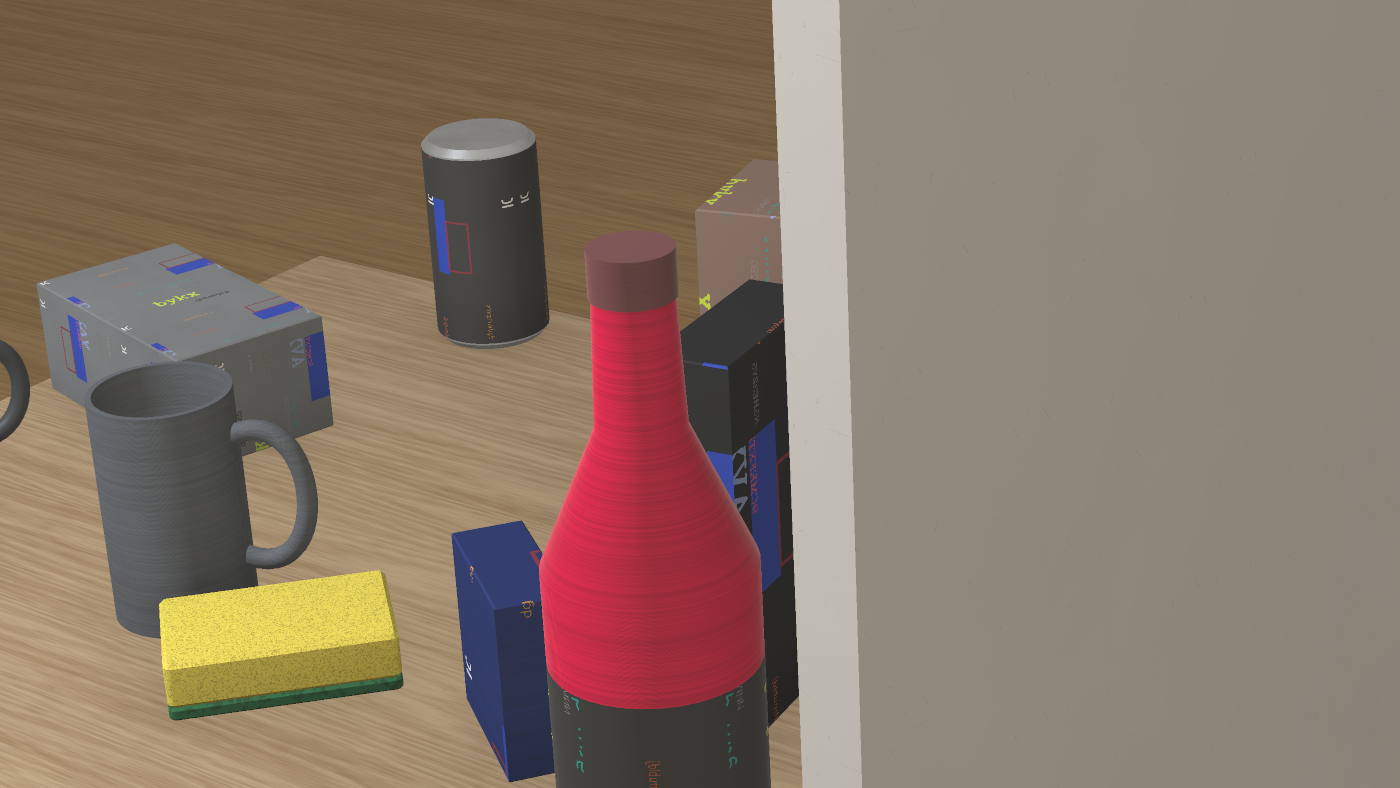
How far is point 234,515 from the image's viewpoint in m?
1.307

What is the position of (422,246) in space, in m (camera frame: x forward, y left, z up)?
(3.682, 0.368, 0.195)

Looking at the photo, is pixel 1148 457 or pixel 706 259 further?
pixel 706 259

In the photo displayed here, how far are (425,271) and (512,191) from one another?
202.7cm

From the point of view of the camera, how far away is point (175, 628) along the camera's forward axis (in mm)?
1261

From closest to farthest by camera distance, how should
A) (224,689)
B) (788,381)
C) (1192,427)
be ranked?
(788,381) < (1192,427) < (224,689)

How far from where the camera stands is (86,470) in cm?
149.2

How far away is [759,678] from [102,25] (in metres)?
4.014

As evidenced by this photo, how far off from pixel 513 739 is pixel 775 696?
4.68 inches

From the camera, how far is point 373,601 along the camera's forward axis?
4.184 ft

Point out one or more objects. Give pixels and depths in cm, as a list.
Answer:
- box (505,644): 115.2 cm

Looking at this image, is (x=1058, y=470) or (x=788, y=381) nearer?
(x=788, y=381)

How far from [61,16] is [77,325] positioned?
3428 mm

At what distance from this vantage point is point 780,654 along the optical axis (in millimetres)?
1208

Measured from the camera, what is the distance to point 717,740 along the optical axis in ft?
3.091

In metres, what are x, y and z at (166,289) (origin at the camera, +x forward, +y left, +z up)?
(1.551, 0.298, 0.058)

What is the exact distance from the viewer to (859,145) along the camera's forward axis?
69.5cm

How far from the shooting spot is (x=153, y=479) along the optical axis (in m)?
1.278
